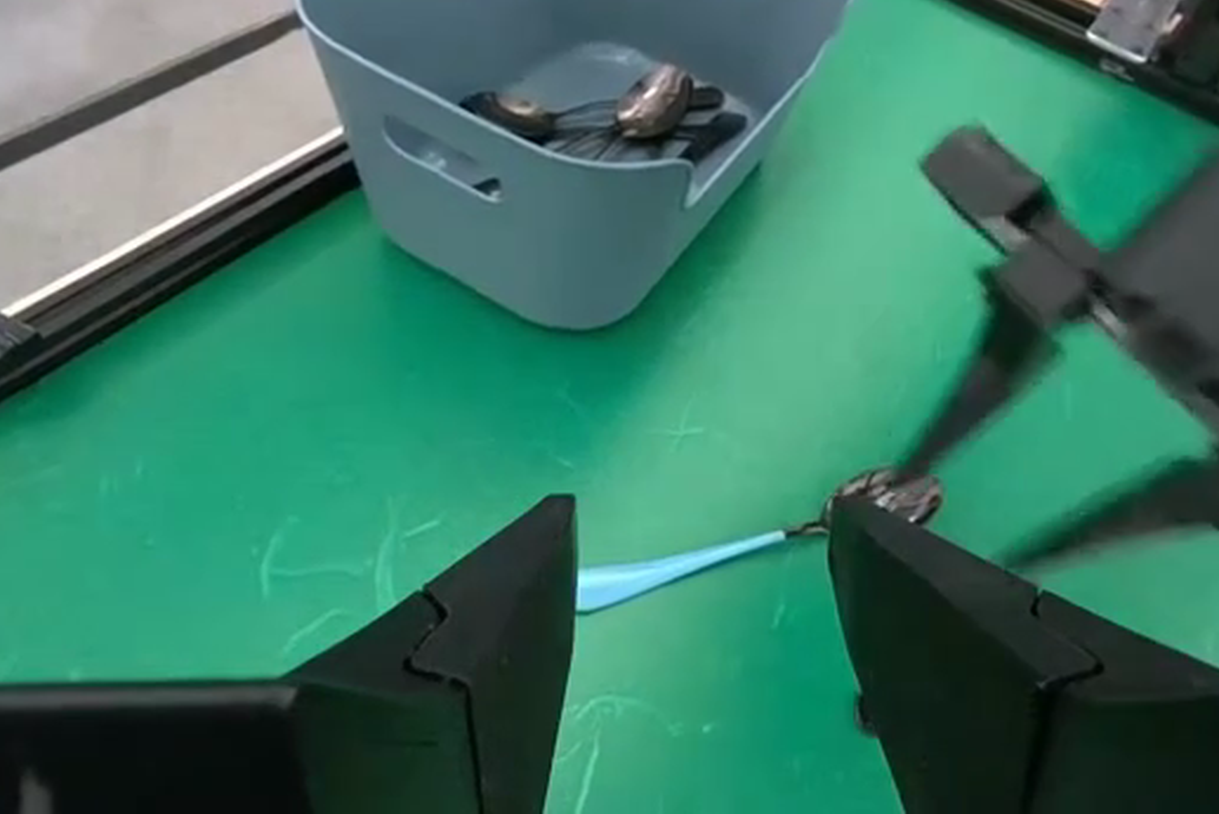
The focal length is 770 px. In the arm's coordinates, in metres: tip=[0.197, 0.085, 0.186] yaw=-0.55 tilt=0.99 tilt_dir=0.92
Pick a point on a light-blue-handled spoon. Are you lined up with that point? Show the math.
Light-blue-handled spoon: at (715, 558)
Spot straight below the gripper: (577, 778)
Gap right in the image ≈ 0.053 m
Gap up in the image ≈ 0.084 m
Image right, in the arm's axes = (cos(yaw), sin(yaw)) = (cos(-0.55), sin(-0.55)) = (0.853, -0.523)
Image up, in the arm's axes = (-sin(yaw), cos(yaw)) = (0.523, 0.853)
Move = gap right × image right + gap up × image up = 0.053 × (0.853, -0.523) + 0.084 × (0.523, 0.853) = (0.089, 0.044) m
Goal = tip + move = (0.197, 0.085) + (0.089, 0.044) = (0.286, 0.129) m
Length of the move = √(0.089² + 0.044²) = 0.099 m
Lined up (within 0.02 m)? 0.099 ≥ 0.02, so no
